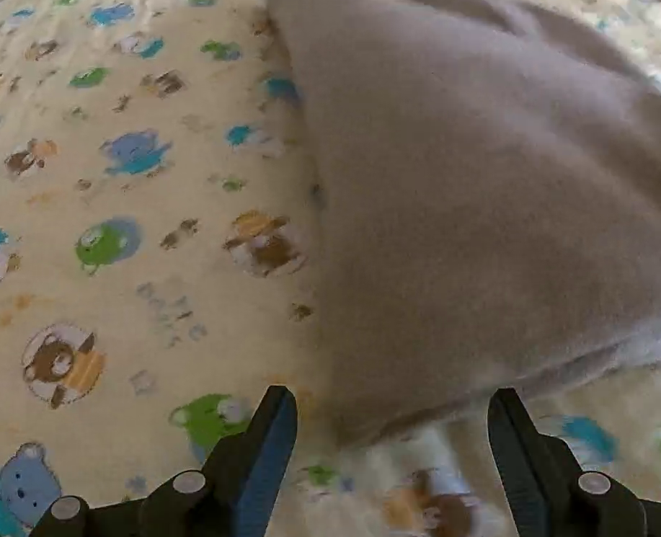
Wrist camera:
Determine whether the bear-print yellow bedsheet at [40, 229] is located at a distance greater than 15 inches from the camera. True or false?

false

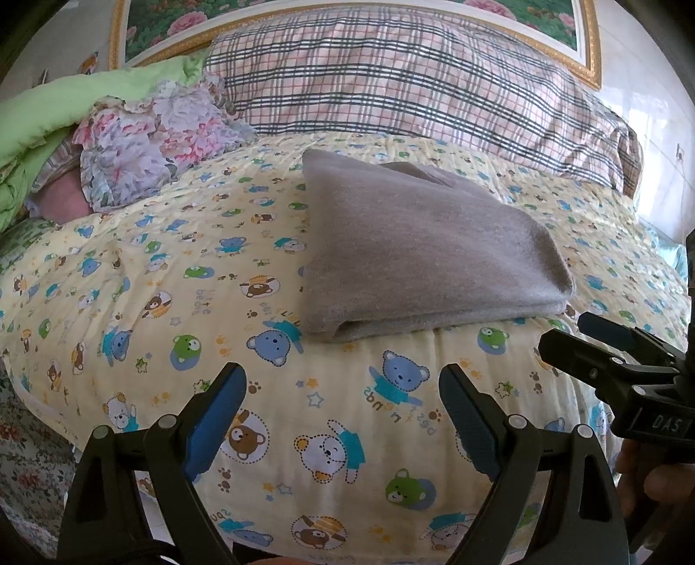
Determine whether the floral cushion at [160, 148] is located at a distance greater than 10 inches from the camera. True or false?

true

